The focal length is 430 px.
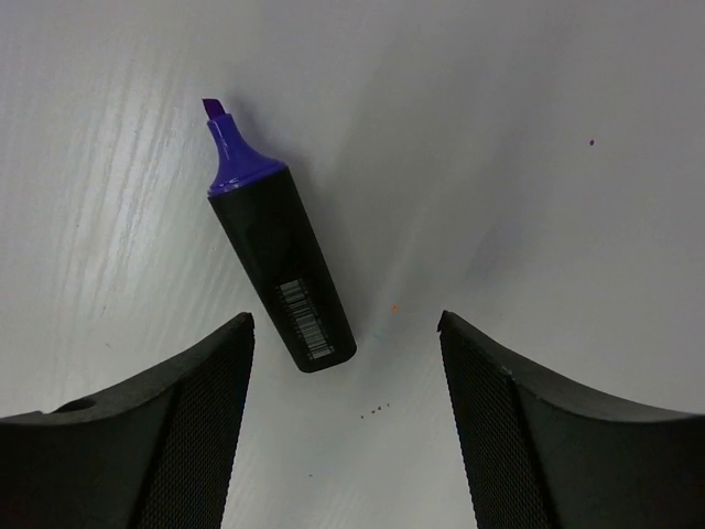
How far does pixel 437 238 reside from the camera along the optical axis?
0.515 feet

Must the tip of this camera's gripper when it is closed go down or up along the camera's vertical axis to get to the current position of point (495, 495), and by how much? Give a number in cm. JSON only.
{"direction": "down", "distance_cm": 3.0}

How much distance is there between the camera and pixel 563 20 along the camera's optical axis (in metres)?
0.134

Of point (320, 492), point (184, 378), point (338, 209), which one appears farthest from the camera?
point (320, 492)

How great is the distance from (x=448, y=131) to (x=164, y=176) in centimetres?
9.7

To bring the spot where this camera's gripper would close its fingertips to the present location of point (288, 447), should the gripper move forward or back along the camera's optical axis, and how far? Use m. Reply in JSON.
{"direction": "forward", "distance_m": 0.038}

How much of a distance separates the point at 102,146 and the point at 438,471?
0.189m

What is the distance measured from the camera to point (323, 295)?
150 mm

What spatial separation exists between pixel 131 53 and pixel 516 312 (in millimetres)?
162

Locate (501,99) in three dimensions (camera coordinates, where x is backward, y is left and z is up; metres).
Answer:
(-0.142, -0.050, 0.055)

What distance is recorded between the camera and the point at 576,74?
14.0 centimetres

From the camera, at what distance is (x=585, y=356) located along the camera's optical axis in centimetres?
17.7

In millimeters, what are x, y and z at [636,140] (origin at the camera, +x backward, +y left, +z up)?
(-148, -99, 43)

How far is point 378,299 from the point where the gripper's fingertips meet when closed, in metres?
0.021

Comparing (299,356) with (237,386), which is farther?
(299,356)

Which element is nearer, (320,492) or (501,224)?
(501,224)

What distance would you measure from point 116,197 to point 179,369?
8.0 cm

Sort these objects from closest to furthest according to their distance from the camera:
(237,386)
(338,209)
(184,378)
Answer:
(184,378), (237,386), (338,209)

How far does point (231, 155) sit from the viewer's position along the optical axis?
13.3 centimetres

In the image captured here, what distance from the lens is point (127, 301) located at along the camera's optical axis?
0.526 ft

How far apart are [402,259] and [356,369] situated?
50 millimetres

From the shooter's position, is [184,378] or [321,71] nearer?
[184,378]

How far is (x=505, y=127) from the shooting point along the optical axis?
0.474 feet

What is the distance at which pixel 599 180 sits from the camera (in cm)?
15.2

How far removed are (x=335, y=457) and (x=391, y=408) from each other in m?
0.035

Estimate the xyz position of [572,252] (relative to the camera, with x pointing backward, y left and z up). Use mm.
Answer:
(-161, -83, 5)

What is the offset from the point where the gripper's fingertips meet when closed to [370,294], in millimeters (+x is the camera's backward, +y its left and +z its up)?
(-14, -10, 10)
